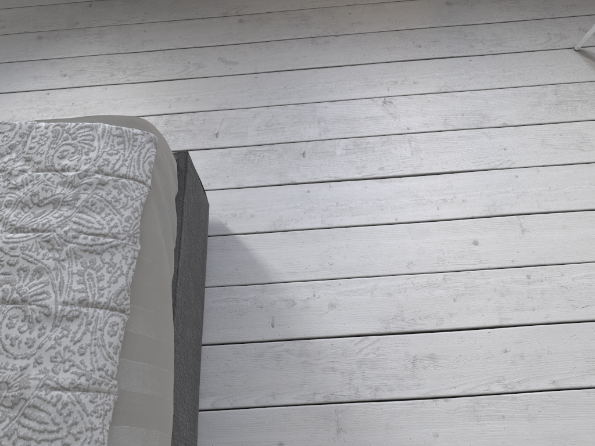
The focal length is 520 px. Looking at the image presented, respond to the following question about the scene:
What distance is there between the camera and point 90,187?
1.01 metres

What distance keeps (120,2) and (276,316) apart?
1602 mm

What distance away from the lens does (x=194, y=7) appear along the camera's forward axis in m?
2.18

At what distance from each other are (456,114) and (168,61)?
1.11 meters

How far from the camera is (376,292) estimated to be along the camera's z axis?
1479 mm

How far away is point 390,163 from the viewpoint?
1705mm

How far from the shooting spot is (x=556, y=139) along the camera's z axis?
1.71 m

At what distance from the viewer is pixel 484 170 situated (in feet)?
5.49

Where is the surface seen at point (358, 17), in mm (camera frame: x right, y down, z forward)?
(245, -823, 2077)

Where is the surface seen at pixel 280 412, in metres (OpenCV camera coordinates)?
(-0.04, 0.49, 1.33)

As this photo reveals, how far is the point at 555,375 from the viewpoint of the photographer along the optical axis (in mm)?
1332

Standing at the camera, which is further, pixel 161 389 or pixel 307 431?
pixel 307 431

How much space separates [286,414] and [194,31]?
154 cm

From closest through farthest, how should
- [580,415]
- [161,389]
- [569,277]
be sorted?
1. [161,389]
2. [580,415]
3. [569,277]

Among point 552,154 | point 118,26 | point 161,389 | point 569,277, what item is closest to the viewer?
point 161,389

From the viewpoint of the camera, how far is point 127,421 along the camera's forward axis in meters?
0.87

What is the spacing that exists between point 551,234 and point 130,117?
48.3 inches

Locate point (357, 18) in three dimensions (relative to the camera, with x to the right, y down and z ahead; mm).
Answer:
(240, -814, 2073)

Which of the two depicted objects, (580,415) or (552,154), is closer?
(580,415)

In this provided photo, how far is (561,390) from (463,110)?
0.95 m

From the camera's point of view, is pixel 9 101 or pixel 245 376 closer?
pixel 245 376

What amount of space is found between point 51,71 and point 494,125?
1.69m

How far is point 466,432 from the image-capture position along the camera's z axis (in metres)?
1.28
